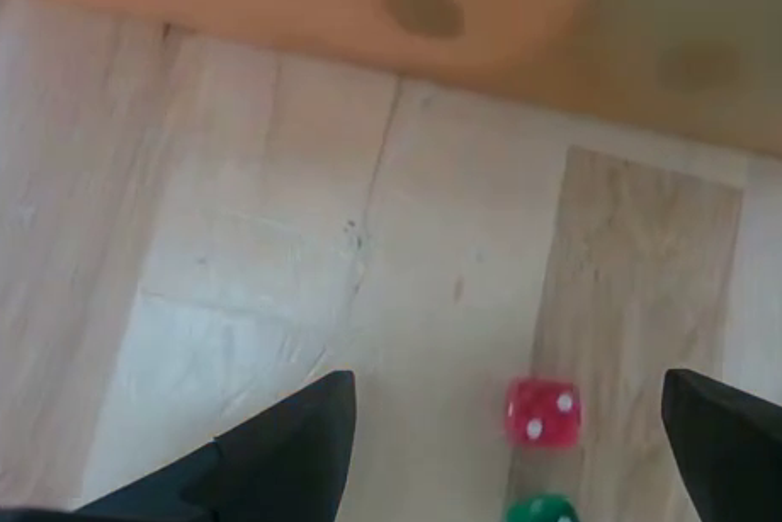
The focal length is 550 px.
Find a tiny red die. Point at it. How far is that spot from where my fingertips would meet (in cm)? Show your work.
Where the fingertips would meet: at (518, 389), depth ~ 11.0 cm
Tiny red die: at (541, 398), depth ~ 11.2 cm
Ahead = object depth - fingertip depth = 11.2 - 11.0 = 0.2 cm
Right of the fingertips ~ 0.5 cm
Down from the fingertips ~ 0.2 cm
Straight-line distance = sqrt(ahead**2 + right**2 + down**2) = sqrt(0.2**2 + 0.5**2 + 0.2**2) = 0.6 cm
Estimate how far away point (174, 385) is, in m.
0.12
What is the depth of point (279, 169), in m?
0.12
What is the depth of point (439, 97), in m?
0.13
